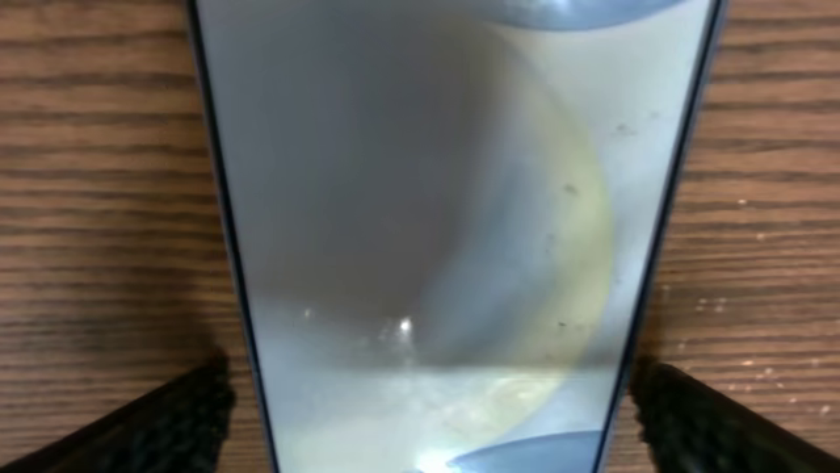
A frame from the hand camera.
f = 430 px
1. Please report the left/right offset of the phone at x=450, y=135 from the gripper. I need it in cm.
Right 0.6 centimetres
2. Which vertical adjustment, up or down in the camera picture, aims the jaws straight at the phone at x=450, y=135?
Up
